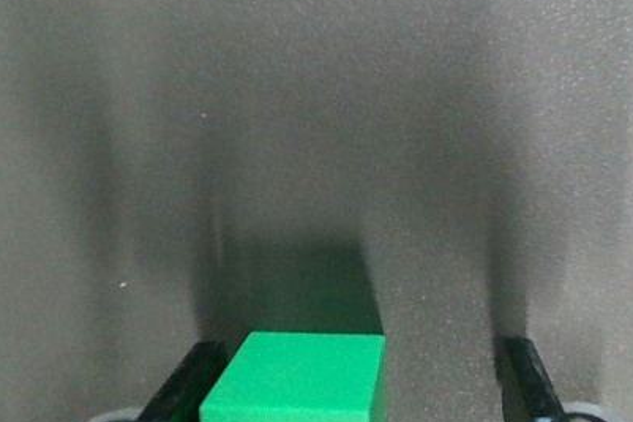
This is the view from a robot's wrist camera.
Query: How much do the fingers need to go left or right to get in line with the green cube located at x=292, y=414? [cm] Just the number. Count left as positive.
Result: +1.2
